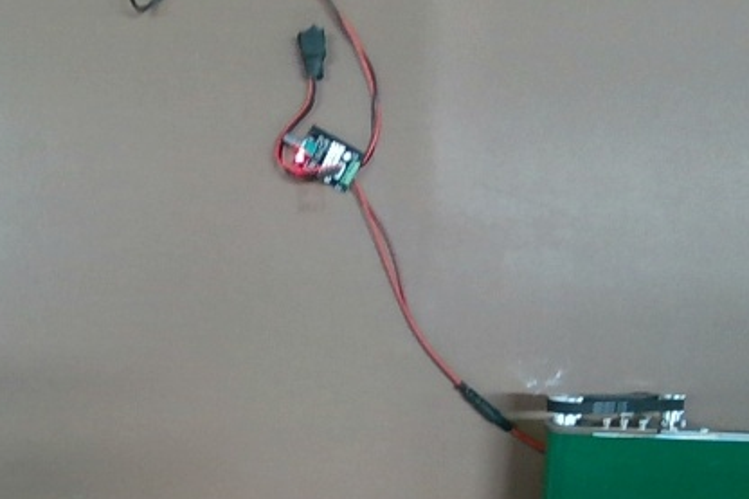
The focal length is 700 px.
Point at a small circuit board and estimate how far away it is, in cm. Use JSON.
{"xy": [321, 150], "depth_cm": 55.6}
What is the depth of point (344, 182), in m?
0.562
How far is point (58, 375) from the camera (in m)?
0.584
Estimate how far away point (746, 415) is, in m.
0.603
